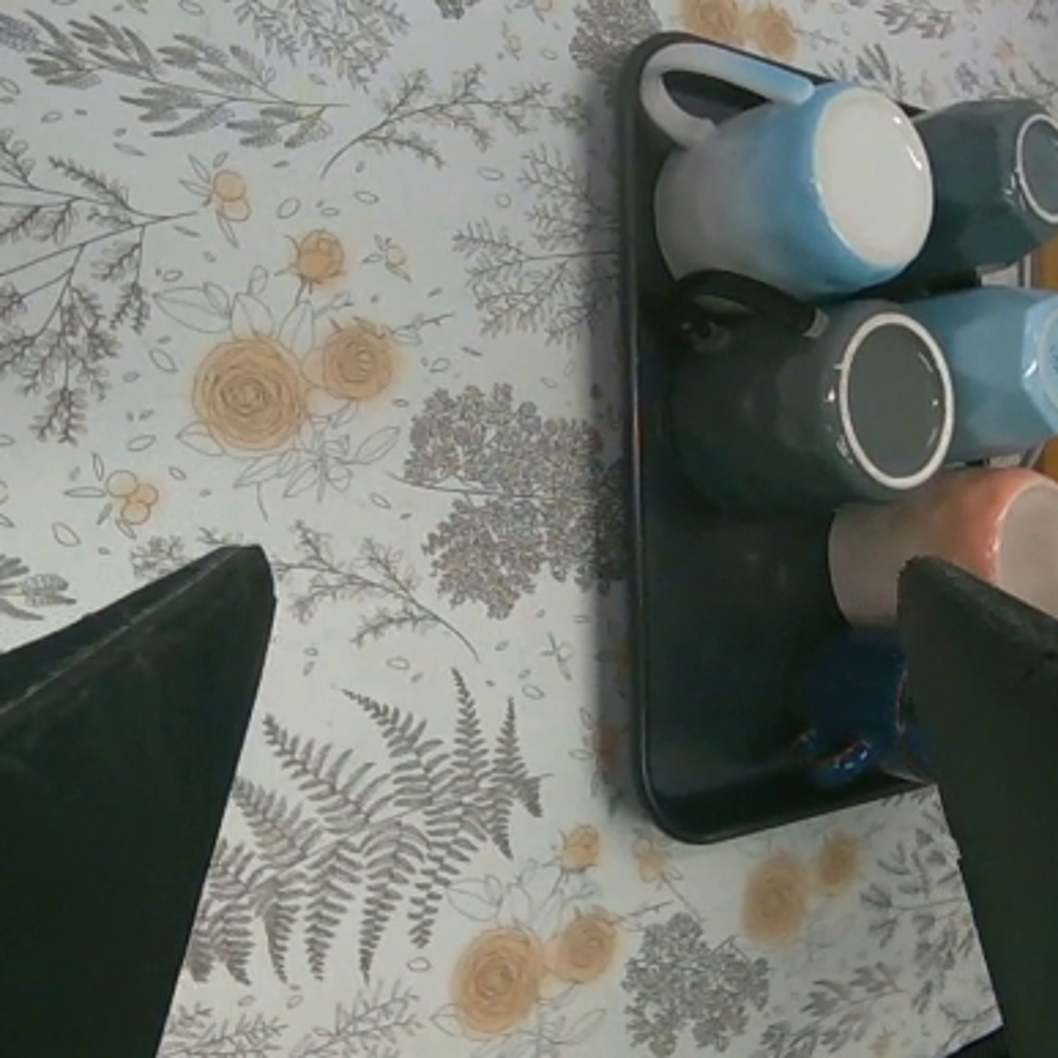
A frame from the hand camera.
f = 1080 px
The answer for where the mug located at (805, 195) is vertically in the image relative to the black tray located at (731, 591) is up.
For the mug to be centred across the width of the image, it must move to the left.
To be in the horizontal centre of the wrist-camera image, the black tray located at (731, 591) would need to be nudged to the left.
